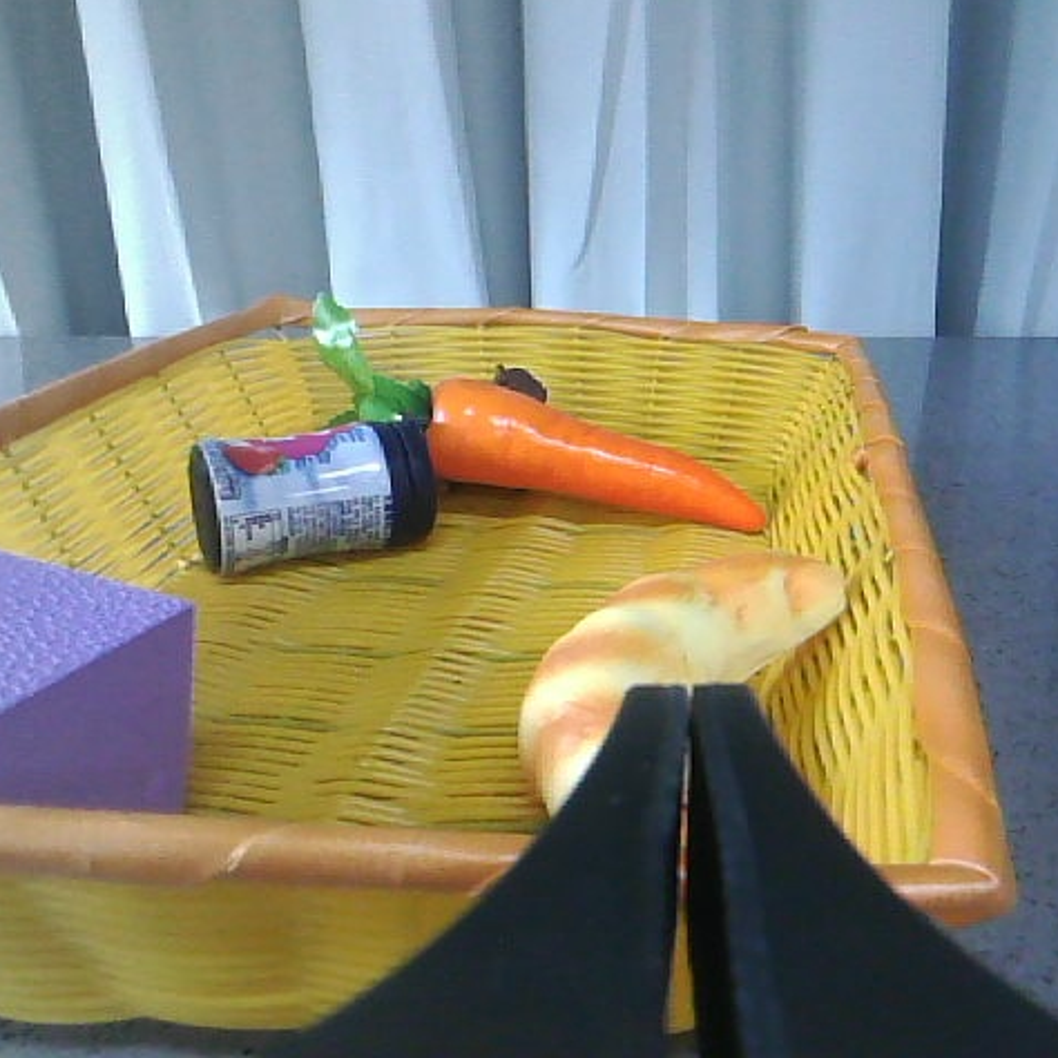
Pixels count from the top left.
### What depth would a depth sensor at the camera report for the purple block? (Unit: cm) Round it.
The camera is 23 cm from the purple block.

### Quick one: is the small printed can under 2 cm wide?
No

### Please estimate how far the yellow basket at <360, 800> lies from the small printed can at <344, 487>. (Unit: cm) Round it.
About 14 cm.

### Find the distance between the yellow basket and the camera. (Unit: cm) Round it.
Depth: 29 cm.

